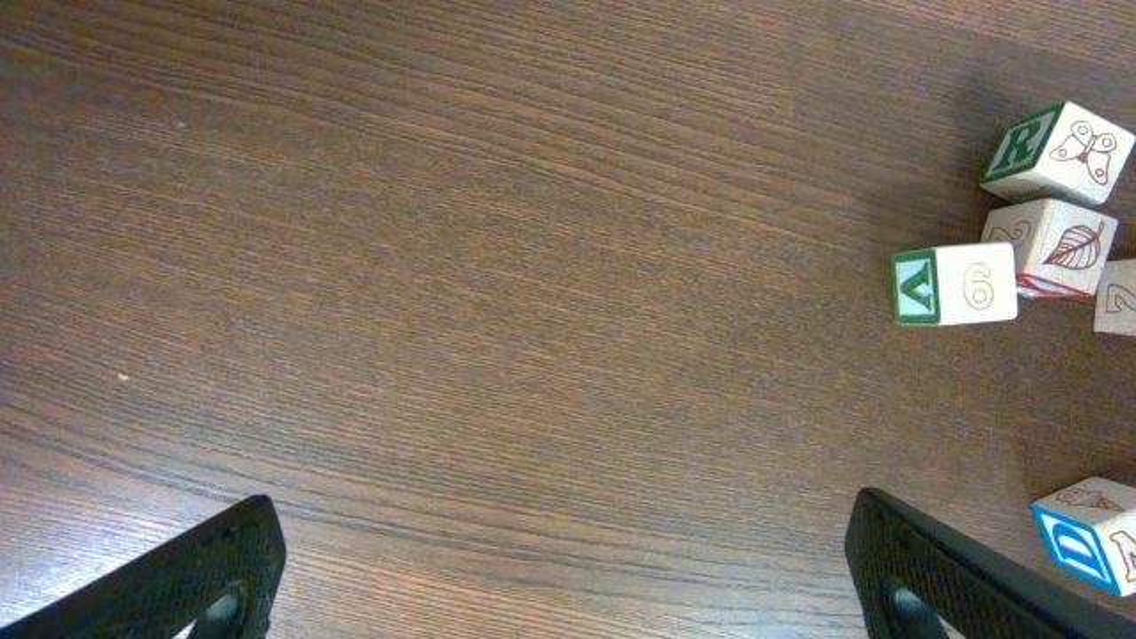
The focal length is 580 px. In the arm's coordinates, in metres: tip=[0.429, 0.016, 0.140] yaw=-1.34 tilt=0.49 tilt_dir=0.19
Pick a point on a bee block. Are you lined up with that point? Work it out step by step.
Bee block: at (1087, 515)
Going straight down, the gripper lands at: (560, 413)
Gap right in the image ≈ 0.211 m
Gap up in the image ≈ -0.038 m
Image right, in the arm's axes = (cos(yaw), sin(yaw)) = (cos(-1.34), sin(-1.34)) = (0.229, -0.973)
Image up, in the arm's axes = (-sin(yaw), cos(yaw)) = (0.973, 0.229)
Move = gap right × image right + gap up × image up = 0.211 × (0.229, -0.973) + (-0.038) × (0.973, 0.229) = (0.011, -0.214) m
New position = tip + move = (0.429, 0.016) + (0.011, -0.214) = (0.440, -0.198) m
Distance to move = √(0.011² + (-0.214)²) = 0.214 m
Lined up (within 0.02 m)? 0.214 ≥ 0.02, so no
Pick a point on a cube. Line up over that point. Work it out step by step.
Cube: at (1062, 151)
Going straight down, the gripper lands at: (560, 413)
Gap right in the image ≈ 0.192 m
Gap up in the image ≈ 0.105 m
Image right, in the arm's axes = (cos(yaw), sin(yaw)) = (cos(-1.34), sin(-1.34)) = (0.229, -0.973)
Image up, in the arm's axes = (-sin(yaw), cos(yaw)) = (0.973, 0.229)
Move = gap right × image right + gap up × image up = 0.192 × (0.229, -0.973) + 0.105 × (0.973, 0.229) = (0.146, -0.163) m
New position = tip + move = (0.429, 0.016) + (0.146, -0.163) = (0.575, -0.147) m
Distance to move = √(0.146² + (-0.163)²) = 0.219 m
Already lined up (within 0.02 m)? 0.219 ≥ 0.02, so no
